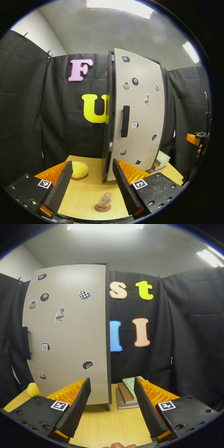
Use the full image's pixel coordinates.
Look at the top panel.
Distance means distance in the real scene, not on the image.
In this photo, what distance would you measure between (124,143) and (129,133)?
2.53 inches

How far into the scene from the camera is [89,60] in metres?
0.965

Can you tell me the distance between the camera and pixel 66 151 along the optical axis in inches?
35.49

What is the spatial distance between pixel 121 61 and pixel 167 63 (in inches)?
73.35

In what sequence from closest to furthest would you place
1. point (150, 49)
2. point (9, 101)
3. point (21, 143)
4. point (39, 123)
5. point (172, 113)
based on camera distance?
point (9, 101) → point (21, 143) → point (39, 123) → point (172, 113) → point (150, 49)

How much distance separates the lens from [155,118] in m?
0.542

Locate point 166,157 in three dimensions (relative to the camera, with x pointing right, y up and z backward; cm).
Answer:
(51.5, -44.5, -69.7)

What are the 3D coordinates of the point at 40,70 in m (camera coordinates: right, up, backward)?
(-0.788, 0.567, -0.827)

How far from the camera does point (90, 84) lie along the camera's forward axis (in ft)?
3.130

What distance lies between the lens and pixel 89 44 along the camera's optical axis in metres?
1.565

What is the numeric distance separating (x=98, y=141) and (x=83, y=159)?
0.262 metres

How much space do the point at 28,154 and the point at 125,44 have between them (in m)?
2.544

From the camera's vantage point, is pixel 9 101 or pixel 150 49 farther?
pixel 150 49

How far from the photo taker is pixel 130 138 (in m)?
0.490

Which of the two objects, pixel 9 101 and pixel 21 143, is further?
pixel 21 143

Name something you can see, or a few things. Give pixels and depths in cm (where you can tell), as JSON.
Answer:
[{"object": "cabinet door", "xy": [140, 112], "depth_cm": 50.7}, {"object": "round coaster", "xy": [108, 208]}, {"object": "wooden table", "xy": [84, 191]}, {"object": "dark cabinet", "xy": [109, 118]}]

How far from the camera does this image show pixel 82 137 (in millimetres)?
919

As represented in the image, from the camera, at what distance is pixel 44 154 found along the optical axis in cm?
86.0
